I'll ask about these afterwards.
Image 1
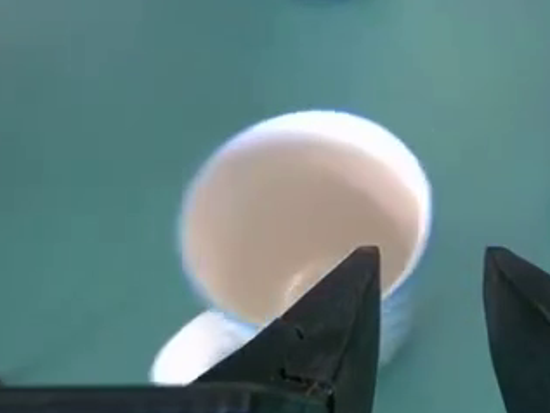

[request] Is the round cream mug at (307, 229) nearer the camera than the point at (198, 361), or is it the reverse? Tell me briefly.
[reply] The nearer one is the point at (198, 361).
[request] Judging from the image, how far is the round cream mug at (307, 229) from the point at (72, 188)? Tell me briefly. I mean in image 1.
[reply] That's roughly 168 millimeters.
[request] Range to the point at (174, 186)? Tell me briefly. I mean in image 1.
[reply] Depth: 332 millimeters.
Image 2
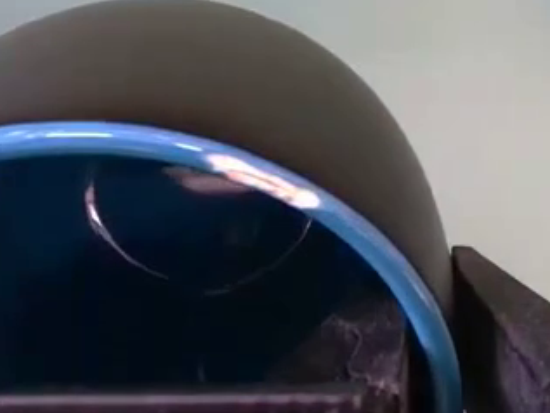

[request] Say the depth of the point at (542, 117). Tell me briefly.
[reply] Roughly 207 millimeters from the viewpoint.
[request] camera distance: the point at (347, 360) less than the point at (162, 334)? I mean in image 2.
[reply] yes
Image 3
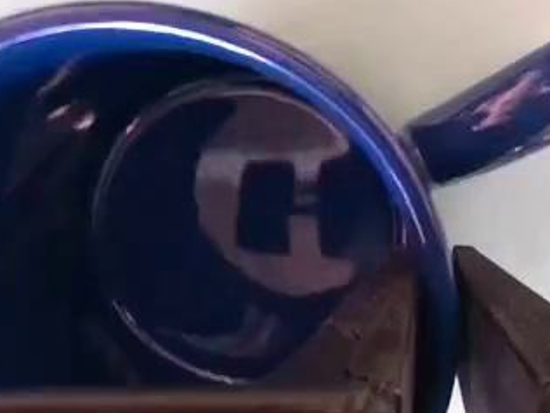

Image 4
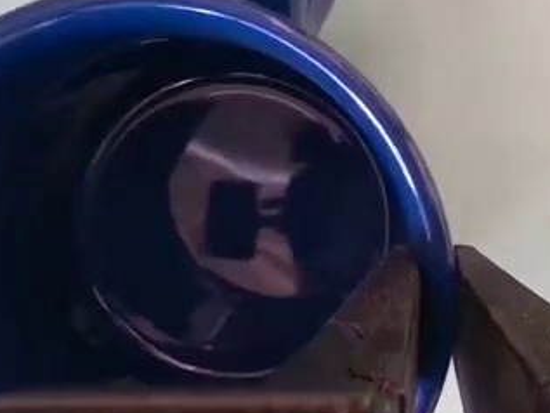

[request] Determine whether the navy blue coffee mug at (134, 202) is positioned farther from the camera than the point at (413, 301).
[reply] yes
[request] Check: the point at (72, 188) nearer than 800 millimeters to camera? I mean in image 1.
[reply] yes
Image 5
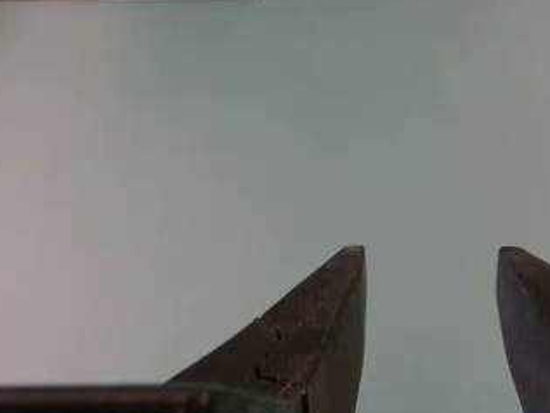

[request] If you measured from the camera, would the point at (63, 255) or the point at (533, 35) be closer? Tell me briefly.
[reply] The point at (533, 35) is closest.
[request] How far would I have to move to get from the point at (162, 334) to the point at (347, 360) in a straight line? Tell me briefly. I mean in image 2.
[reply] Close to 86 millimeters.
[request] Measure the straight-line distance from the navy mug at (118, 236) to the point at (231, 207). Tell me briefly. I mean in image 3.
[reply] 28 millimeters or so.
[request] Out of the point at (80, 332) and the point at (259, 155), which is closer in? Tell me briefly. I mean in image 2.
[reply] the point at (259, 155)
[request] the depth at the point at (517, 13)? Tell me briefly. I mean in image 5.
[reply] About 260 millimeters.
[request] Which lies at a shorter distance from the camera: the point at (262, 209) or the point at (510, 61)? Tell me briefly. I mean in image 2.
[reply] The point at (262, 209) is closest.
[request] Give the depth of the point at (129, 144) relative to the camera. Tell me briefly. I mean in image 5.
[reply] The camera is 313 millimeters from the point at (129, 144).
